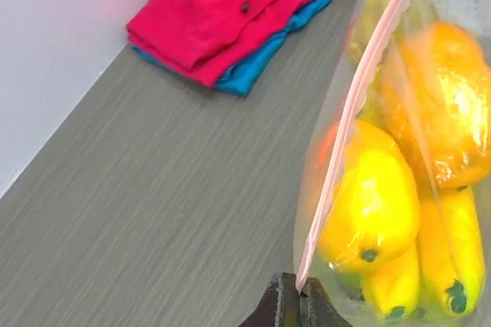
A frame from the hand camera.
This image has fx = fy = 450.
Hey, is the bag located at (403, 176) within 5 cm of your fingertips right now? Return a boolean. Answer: False
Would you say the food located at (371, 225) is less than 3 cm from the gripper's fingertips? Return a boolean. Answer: False
